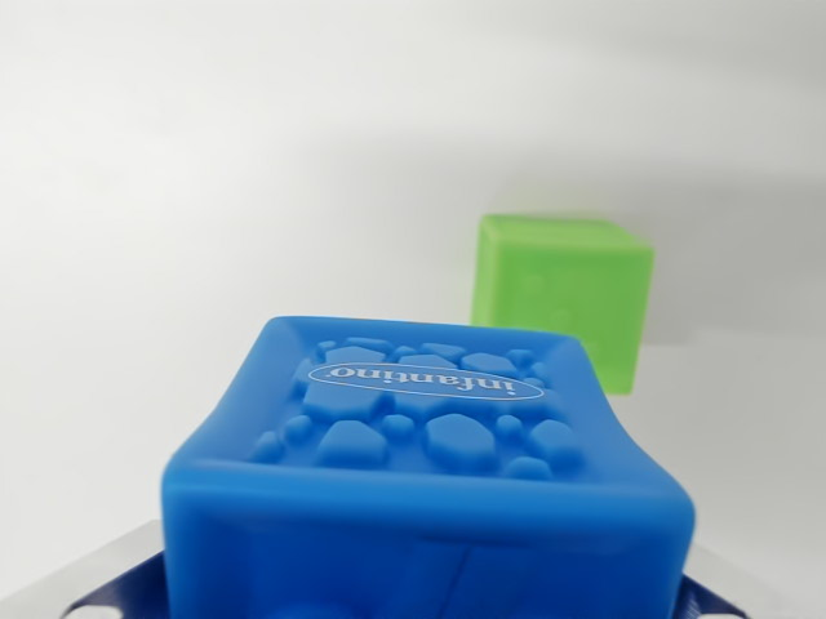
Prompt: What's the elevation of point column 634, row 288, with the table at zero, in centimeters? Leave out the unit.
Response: 5.3

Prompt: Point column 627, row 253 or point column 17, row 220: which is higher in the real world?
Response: point column 627, row 253

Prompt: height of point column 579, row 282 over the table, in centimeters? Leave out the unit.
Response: 5.2

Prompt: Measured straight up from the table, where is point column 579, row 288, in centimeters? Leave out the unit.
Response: 5.2

